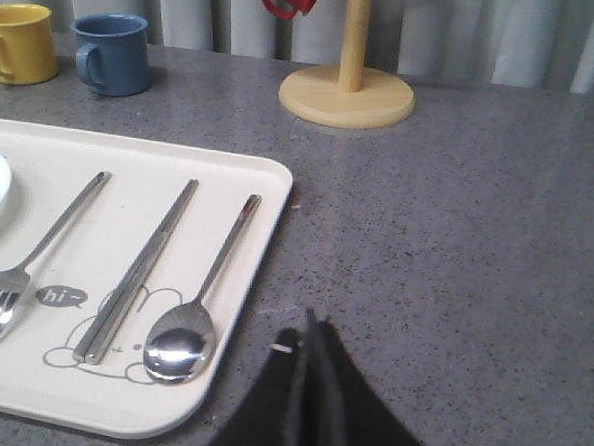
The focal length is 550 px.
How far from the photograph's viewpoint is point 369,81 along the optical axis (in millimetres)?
628

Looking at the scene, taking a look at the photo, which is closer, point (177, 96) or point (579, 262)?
point (579, 262)

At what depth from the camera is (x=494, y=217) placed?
1.433 feet

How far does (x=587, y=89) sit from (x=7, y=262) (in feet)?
2.08

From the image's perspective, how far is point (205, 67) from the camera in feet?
2.19

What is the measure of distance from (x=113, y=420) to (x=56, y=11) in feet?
2.15

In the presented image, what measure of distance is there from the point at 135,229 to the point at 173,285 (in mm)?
69

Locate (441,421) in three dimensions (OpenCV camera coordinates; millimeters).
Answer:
(74, 102, 286)

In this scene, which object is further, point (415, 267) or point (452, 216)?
point (452, 216)

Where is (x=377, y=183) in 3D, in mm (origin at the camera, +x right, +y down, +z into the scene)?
(69, -34, 473)

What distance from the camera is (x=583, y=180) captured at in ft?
1.60

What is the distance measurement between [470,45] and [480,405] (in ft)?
1.67

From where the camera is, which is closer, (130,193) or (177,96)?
(130,193)

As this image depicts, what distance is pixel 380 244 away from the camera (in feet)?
1.32

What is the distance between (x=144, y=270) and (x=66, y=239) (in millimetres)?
67

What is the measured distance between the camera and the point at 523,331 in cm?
34.0

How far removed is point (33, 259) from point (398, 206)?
10.59 inches

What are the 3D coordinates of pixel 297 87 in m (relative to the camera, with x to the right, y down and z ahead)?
(0.001, -0.148, 0.605)

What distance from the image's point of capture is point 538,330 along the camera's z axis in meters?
0.34

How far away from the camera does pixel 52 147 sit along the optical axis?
487 mm

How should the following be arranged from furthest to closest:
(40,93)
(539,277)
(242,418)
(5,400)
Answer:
(40,93) > (539,277) > (5,400) > (242,418)

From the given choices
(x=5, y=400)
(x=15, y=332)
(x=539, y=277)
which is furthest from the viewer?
(x=539, y=277)

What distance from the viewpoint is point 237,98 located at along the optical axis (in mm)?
602
